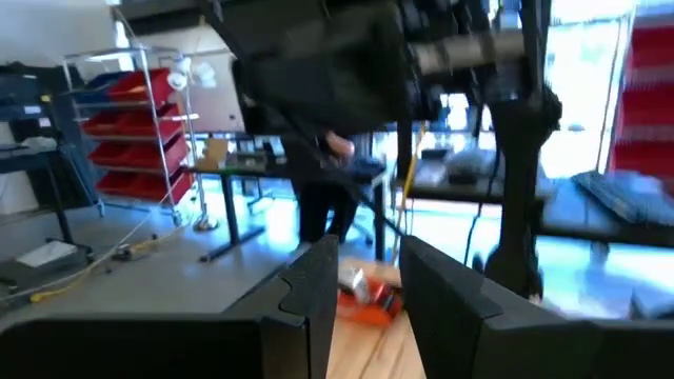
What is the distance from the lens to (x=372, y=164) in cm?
245.0

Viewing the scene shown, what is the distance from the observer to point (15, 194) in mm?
4008

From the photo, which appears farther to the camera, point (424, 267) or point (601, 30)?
point (601, 30)

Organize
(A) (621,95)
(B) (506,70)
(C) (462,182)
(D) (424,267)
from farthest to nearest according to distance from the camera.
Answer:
(A) (621,95)
(C) (462,182)
(B) (506,70)
(D) (424,267)

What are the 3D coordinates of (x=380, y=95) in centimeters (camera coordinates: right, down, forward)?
(2.1, -5.0, 17.4)

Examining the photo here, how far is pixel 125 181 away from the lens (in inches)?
161.96

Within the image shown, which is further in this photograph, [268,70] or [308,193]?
[308,193]

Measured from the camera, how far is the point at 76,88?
3991 mm

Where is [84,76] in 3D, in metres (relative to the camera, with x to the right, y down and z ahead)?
(-3.130, -1.434, 4.136)

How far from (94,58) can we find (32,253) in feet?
7.89

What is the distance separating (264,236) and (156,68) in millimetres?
2146

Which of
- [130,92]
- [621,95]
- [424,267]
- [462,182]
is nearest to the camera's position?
[424,267]

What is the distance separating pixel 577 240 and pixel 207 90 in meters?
3.90

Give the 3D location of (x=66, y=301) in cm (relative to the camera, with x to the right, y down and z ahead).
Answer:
(-206.1, 81.9, 254.5)

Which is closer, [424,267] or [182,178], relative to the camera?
[424,267]

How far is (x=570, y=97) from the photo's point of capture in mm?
2983

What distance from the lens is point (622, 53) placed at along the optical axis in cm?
269.7

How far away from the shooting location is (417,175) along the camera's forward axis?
117.7 centimetres

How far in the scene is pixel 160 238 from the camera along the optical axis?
3.69 metres

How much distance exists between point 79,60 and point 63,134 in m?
1.72

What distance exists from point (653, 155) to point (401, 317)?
113.62 inches

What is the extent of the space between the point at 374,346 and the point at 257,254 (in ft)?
9.06

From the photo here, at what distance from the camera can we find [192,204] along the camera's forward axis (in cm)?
400.6
